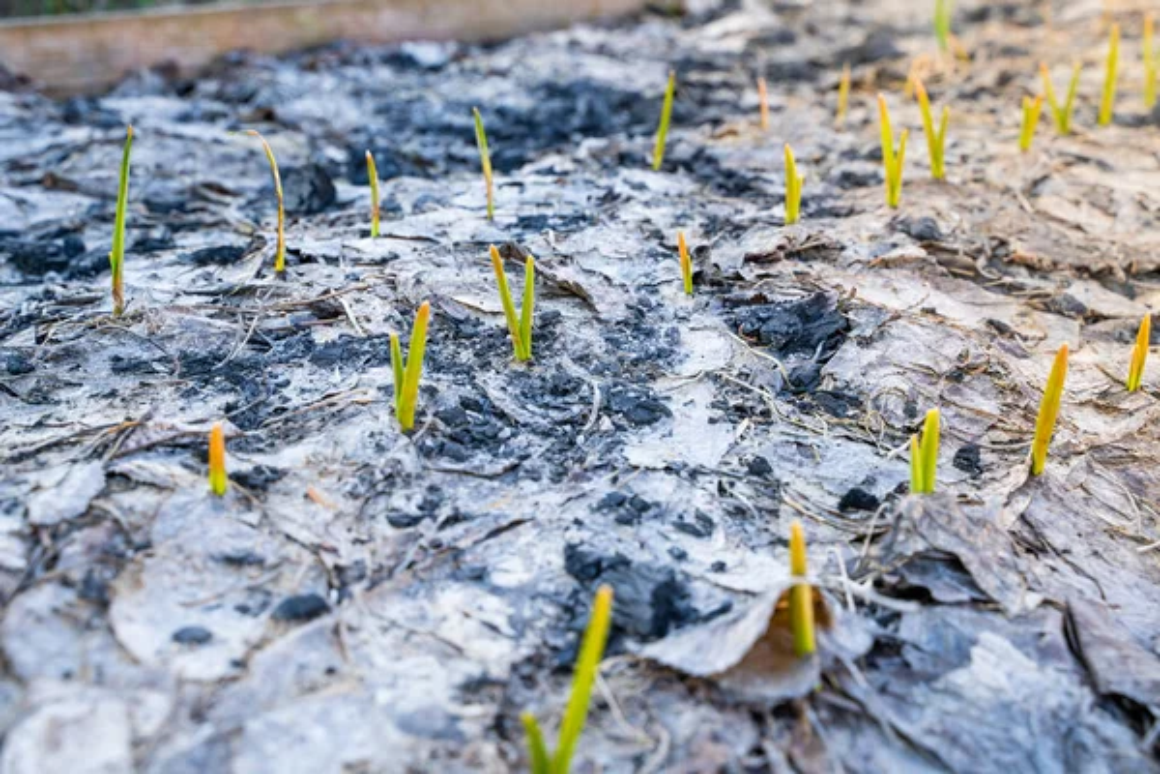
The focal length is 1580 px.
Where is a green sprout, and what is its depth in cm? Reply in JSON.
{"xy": [120, 231], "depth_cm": 60.6}
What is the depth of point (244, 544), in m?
0.526
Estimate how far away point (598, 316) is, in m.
0.678
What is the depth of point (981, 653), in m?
0.508
